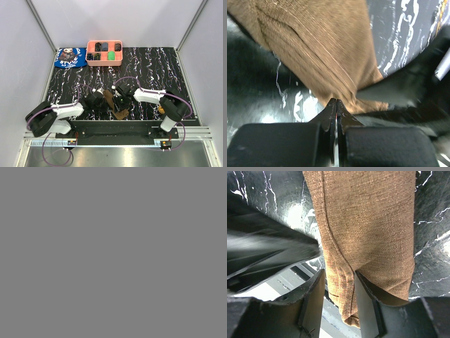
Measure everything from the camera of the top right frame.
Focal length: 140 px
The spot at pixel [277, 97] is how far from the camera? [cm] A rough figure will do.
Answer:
Estimated at 12 centimeters.
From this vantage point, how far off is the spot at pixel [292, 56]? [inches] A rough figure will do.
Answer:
Somewhere near 4 inches.
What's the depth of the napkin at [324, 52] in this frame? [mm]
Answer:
Around 128 millimeters.
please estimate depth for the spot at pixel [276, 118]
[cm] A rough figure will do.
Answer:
The depth is 13 centimeters.
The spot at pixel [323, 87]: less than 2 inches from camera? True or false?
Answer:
False.
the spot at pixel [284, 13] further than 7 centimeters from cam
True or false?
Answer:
True.
